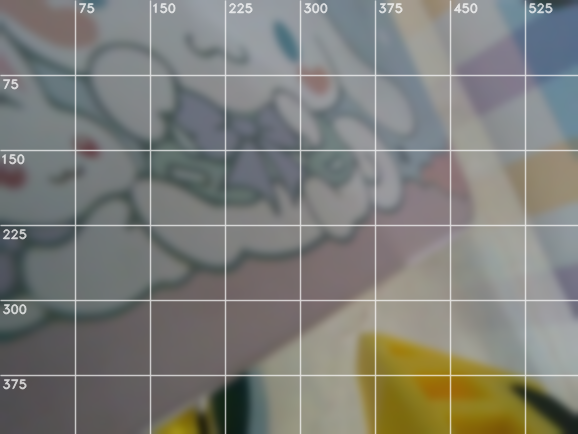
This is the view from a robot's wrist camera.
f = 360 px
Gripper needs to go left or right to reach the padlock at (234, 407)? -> I'd say left.
